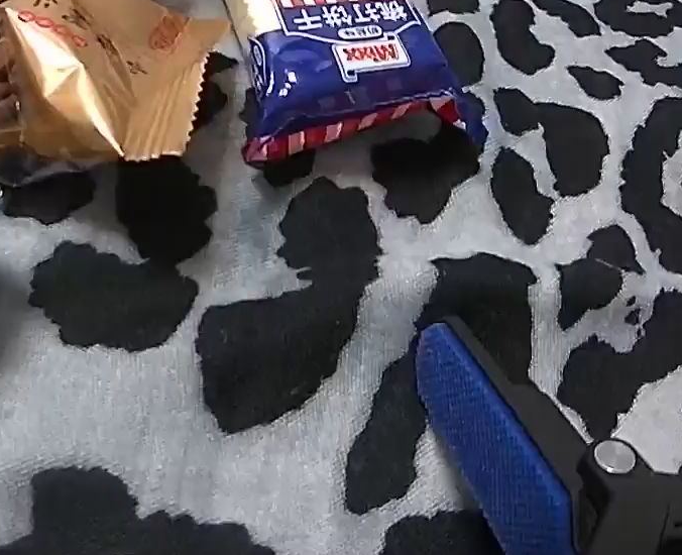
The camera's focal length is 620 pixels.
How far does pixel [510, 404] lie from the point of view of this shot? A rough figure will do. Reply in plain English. I'd estimate 10 cm.
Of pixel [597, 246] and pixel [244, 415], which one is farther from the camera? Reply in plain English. Pixel [597, 246] is deeper.
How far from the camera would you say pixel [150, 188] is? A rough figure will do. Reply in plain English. Pixel [150, 188] sits about 13 cm away.
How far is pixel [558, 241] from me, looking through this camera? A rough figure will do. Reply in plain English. Its depth is about 15 cm.
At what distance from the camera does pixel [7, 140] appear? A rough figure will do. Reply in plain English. 11 cm or so.
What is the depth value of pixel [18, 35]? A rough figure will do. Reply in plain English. It's about 10 cm away.
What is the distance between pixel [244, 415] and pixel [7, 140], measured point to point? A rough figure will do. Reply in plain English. The distance is about 7 cm.
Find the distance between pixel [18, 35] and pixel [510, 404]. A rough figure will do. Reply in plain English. Approximately 11 cm.
